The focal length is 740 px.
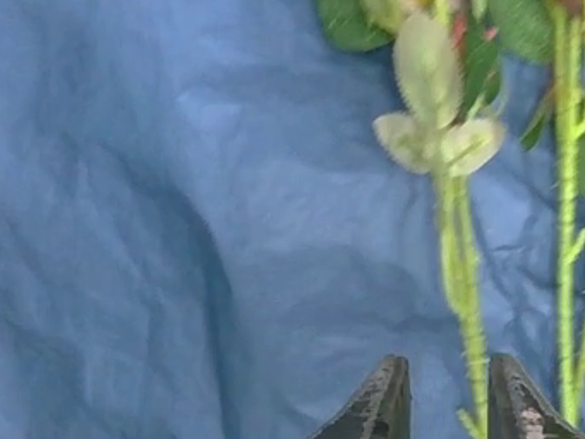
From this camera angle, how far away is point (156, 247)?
0.891 feet

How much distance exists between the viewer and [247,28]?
289 mm

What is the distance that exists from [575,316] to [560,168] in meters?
0.065

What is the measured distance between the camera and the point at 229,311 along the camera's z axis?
274 millimetres

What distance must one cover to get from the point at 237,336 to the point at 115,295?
4.3 cm

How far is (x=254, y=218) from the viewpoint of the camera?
0.281 m

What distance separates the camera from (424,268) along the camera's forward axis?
294 millimetres

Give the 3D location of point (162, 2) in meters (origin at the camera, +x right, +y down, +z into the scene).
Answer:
(-0.044, -0.076, 0.283)

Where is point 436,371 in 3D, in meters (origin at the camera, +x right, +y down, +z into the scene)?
(0.057, 0.061, 0.289)

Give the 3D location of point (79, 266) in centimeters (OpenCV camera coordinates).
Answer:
(-6.8, 1.6, 26.5)

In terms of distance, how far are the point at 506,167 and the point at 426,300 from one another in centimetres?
6.8

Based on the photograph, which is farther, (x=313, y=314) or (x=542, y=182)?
(x=542, y=182)

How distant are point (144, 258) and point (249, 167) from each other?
49 millimetres

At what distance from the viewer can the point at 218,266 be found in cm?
27.5

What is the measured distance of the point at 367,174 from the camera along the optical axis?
0.962ft

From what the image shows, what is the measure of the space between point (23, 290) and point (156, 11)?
106mm

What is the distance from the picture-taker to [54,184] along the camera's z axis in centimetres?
26.7

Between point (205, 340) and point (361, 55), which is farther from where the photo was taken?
point (361, 55)

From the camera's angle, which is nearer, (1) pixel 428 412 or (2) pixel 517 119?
(1) pixel 428 412

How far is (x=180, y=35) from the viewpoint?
28.3cm

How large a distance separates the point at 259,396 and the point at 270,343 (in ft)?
0.064
